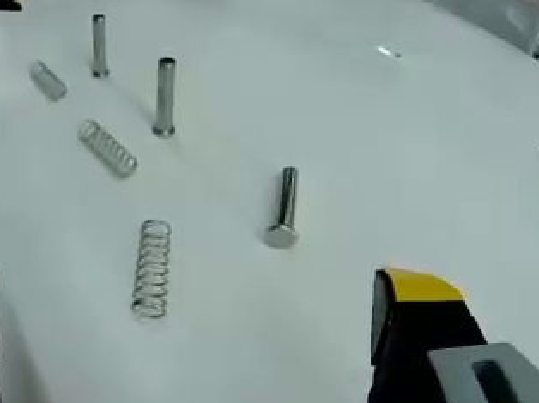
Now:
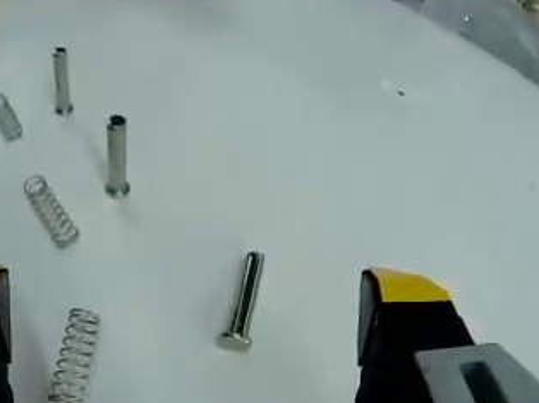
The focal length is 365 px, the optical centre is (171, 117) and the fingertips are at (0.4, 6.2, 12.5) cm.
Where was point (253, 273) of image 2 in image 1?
[290, 182]
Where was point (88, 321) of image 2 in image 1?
[161, 229]
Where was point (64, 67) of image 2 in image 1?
[102, 33]
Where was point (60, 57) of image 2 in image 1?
[99, 23]
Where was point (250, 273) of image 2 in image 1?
[288, 182]
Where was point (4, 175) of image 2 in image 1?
[52, 130]
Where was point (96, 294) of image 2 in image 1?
[161, 210]
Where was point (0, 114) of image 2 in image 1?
[41, 78]
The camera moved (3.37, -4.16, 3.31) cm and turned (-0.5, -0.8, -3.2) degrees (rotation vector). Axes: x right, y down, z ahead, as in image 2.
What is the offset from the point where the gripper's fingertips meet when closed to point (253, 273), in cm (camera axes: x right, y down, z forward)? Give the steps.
Same point in image 1: (290, 182)
Lens distortion: too large to triangulate
Depth ≈ 18.5 cm
Right of the camera ≈ 4.5 cm
Down from the camera ≈ 8.6 cm
Offset = (right, down, depth) - fingertips = (4.5, 8.6, 18.5) - (0.4, 6.2, 12.5) = (4.1, 2.4, 6.0) cm
Would the fingertips close on that exact spot? no
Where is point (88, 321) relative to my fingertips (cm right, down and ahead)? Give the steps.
Same point in image 1: (161, 229)
Lens distortion: too large to triangulate
Depth ≈ 16.0 cm
Right of the camera ≈ -4.2 cm
Down from the camera ≈ 10.3 cm
Offset = (right, down, depth) - fingertips = (-4.2, 10.3, 16.0) - (0.4, 6.2, 12.5) = (-4.6, 4.1, 3.5) cm
Would the fingertips close on that exact spot? no
